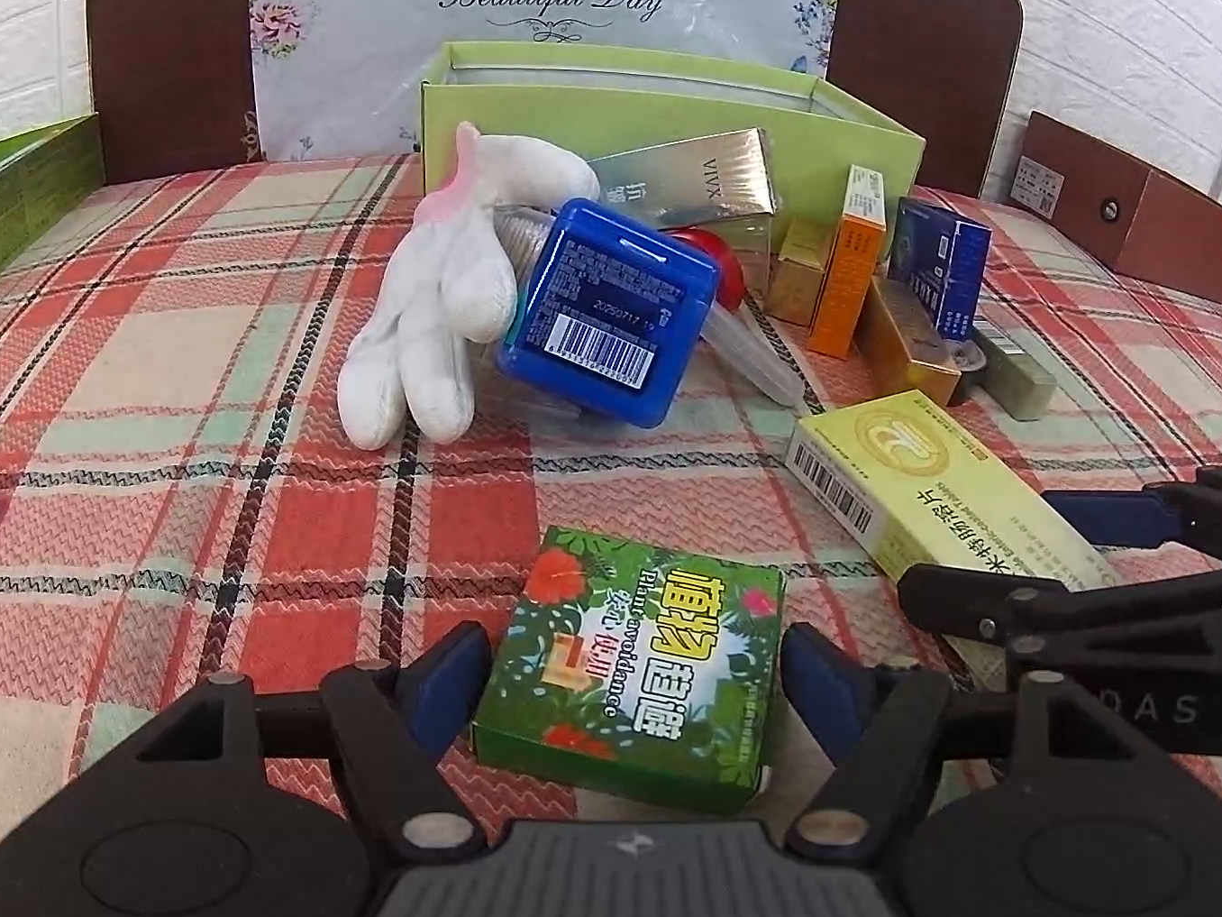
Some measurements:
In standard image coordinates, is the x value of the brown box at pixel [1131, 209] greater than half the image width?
Yes

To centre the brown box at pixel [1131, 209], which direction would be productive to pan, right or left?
Right

